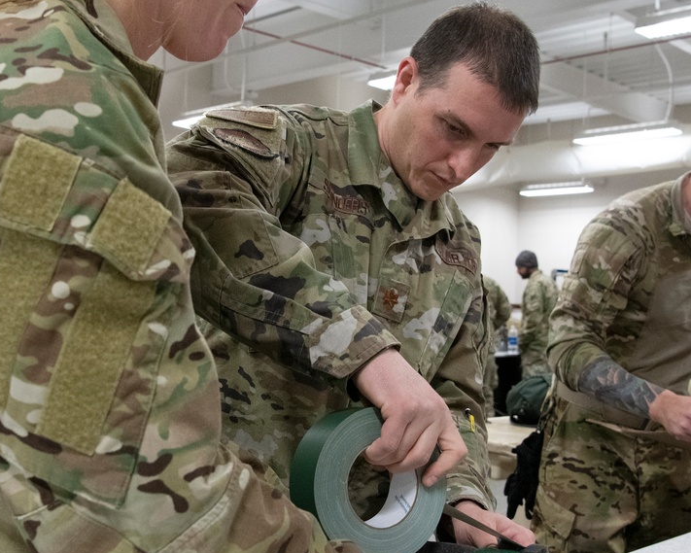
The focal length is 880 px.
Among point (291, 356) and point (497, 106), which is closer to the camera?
point (291, 356)

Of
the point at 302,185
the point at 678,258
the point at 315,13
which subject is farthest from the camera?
the point at 315,13

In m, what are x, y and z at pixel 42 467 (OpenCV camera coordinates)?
(-0.21, 0.13, 0.61)

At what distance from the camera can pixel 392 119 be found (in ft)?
5.70

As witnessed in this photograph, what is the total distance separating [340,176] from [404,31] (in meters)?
7.42

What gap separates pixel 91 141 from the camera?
612mm

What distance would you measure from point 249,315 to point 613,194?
14068 millimetres

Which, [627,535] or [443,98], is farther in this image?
[627,535]

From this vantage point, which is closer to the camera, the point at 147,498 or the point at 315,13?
the point at 147,498

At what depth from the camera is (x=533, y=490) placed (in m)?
3.01

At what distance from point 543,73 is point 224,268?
10.0 m

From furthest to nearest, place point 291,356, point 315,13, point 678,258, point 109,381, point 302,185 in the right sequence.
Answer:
point 315,13, point 678,258, point 302,185, point 291,356, point 109,381

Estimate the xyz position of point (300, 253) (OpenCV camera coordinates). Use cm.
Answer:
(-5, -3, 109)

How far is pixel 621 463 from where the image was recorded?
9.08ft

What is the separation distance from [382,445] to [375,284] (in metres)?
0.70

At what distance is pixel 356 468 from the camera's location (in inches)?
57.1

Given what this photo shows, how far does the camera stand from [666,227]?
2838mm

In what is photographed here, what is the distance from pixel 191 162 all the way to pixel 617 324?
75.4 inches

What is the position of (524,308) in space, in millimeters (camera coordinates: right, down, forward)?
(2107, 378, 10375)

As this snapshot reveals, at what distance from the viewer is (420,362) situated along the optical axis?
5.23 feet

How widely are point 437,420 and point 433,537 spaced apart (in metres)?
0.47

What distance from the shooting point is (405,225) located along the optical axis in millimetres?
1698

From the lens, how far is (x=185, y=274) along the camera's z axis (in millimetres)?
635
